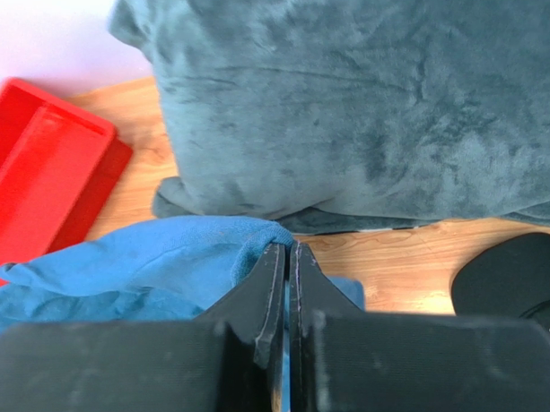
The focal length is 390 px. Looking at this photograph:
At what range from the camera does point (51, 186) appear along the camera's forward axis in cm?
70.2

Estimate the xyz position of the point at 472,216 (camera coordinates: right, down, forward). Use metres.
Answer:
(0.226, 0.012, 0.433)

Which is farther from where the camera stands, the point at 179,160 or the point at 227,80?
the point at 179,160

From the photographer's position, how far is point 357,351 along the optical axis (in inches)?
1.26

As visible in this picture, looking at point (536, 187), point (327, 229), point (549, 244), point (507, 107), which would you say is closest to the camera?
point (507, 107)

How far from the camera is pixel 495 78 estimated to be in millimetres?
355

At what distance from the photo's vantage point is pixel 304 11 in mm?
395

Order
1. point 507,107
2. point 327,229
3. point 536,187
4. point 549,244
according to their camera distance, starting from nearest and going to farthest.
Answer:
point 507,107, point 536,187, point 549,244, point 327,229

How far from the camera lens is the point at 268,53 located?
40.4cm

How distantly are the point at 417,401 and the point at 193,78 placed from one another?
0.443 meters

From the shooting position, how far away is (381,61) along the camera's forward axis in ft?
1.242

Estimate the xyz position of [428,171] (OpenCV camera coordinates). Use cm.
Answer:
(16.9, -3.8, 41.8)

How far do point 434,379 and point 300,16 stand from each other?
1.383 ft

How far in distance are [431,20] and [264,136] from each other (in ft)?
0.664

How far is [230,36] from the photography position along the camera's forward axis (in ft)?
1.348

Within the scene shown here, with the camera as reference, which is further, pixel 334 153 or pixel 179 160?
pixel 179 160

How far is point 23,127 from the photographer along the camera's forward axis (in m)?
0.752

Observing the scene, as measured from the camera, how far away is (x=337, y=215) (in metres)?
0.516

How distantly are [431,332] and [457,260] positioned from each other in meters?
0.485

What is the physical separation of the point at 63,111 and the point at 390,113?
1.845 feet

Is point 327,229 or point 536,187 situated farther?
point 327,229

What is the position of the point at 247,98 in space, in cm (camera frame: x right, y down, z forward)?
(-3.0, -11.7, 42.0)

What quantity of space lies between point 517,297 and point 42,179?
0.764m
